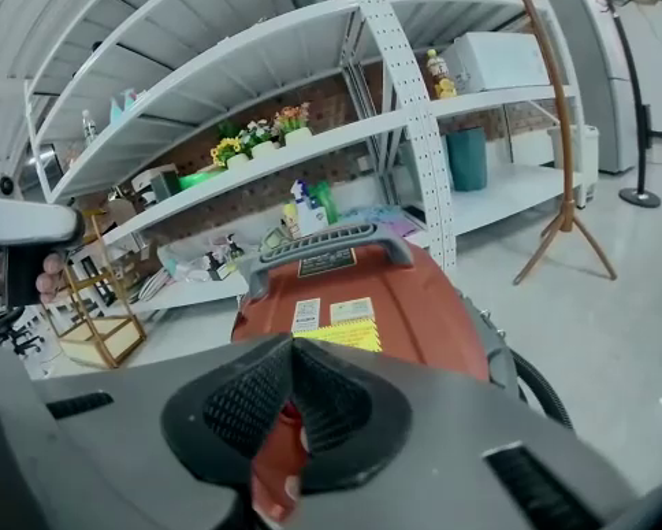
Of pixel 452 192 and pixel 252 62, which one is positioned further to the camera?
pixel 452 192

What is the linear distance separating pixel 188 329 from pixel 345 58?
1624 millimetres

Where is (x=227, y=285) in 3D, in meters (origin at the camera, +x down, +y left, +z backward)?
(0.098, 0.444, -0.834)

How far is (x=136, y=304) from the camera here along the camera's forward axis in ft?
2.907

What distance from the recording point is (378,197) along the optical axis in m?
1.265

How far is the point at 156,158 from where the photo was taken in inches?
40.04

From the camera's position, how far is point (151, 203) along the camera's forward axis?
0.696 meters

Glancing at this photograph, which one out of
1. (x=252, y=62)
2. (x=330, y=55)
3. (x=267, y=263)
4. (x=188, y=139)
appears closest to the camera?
(x=267, y=263)

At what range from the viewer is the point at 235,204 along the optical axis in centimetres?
127.5

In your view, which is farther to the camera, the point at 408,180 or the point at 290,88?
the point at 408,180

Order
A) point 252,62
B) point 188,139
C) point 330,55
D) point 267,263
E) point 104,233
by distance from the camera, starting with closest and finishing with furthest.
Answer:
point 267,263 < point 252,62 < point 330,55 < point 104,233 < point 188,139

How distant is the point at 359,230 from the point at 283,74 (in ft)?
3.671

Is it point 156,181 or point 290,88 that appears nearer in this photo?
point 156,181

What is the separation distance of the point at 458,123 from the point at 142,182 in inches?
81.04

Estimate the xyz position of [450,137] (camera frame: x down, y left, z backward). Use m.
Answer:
(-0.569, -0.582, -0.819)

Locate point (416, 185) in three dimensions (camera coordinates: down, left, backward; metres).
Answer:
(-0.388, -0.442, -0.986)

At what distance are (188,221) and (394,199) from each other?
1.467 metres

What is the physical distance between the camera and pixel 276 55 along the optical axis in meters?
0.569

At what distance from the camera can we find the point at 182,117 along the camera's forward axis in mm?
747

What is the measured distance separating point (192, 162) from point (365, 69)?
4.202 feet

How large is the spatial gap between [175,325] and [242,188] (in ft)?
3.111

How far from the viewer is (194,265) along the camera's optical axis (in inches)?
38.26

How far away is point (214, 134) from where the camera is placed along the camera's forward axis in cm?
104.2
